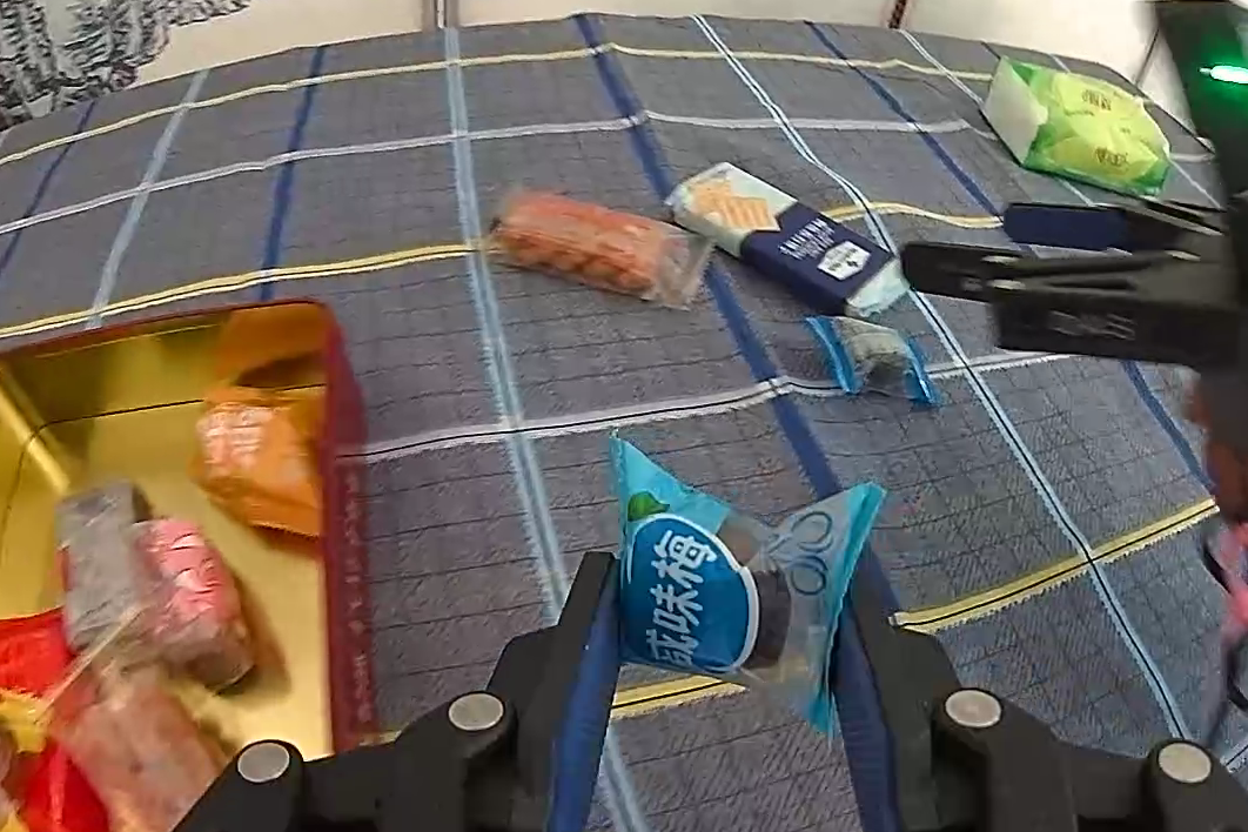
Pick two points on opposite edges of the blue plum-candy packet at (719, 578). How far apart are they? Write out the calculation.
Real size ~ 3.4 cm
Edge pixels: (619, 555), (842, 607)
Size in pixels = sqrt((842 - 619)**2 + (607 - 555)**2) = 229 px
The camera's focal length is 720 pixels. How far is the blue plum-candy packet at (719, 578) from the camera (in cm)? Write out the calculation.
Depth = focal length * real size / size in pixels = 720 * 3.4 / 229 = 10.7 cm
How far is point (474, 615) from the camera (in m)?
0.218
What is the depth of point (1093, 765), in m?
0.065
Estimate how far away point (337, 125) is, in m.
0.385
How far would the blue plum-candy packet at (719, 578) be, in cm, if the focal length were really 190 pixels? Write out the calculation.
Depth = focal length * real size / size in pixels = 190 * 3.4 / 229 = 2.8 cm
